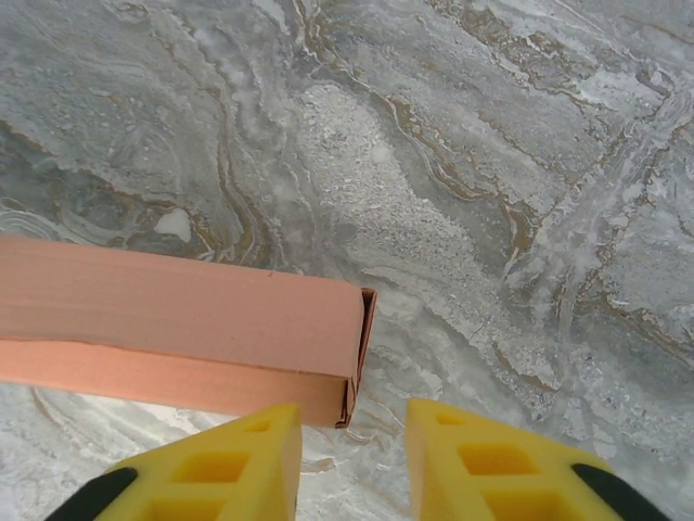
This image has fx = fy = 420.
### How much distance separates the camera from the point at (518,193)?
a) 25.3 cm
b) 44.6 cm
a

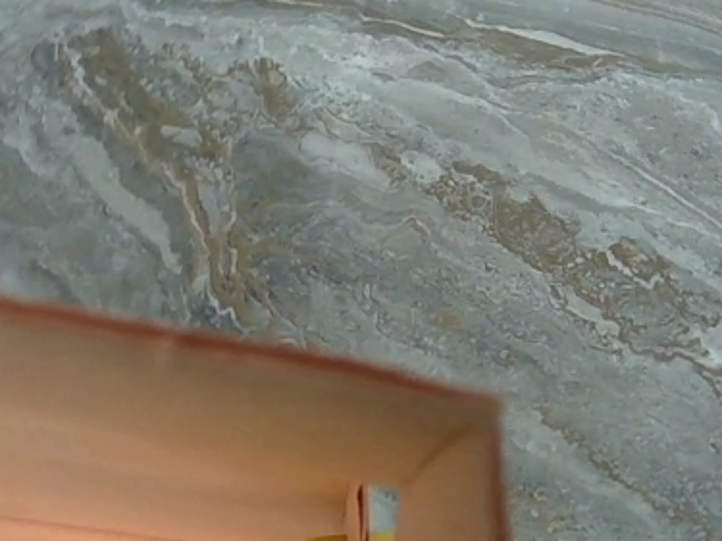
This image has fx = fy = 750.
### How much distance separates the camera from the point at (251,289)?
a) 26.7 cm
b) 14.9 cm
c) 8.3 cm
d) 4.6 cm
a

